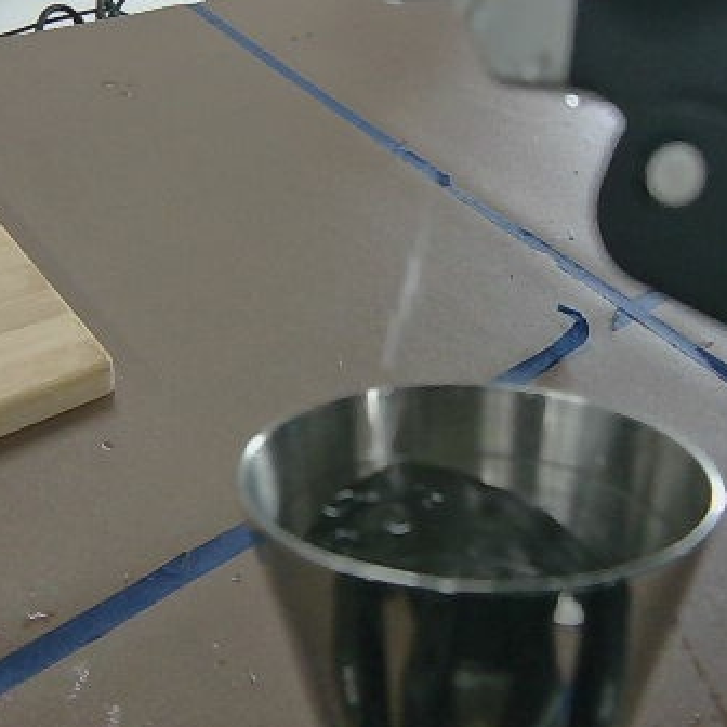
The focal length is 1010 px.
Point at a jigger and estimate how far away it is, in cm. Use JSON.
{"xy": [483, 552], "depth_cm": 14.9}
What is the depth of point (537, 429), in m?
0.162
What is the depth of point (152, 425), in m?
0.391
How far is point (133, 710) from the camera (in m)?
0.298
